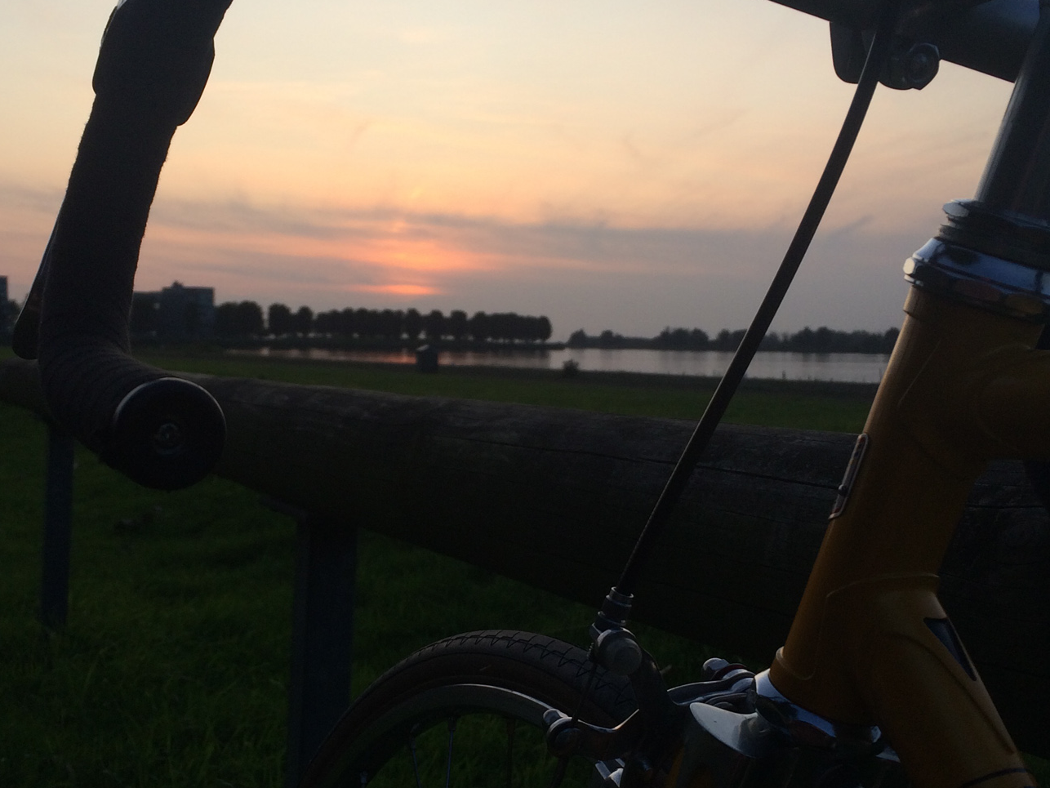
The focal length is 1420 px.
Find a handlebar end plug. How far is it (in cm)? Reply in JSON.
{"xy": [165, 434], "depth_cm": 31.7}
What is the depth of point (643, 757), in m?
0.44
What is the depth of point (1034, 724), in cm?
50.9
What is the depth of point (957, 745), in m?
0.36
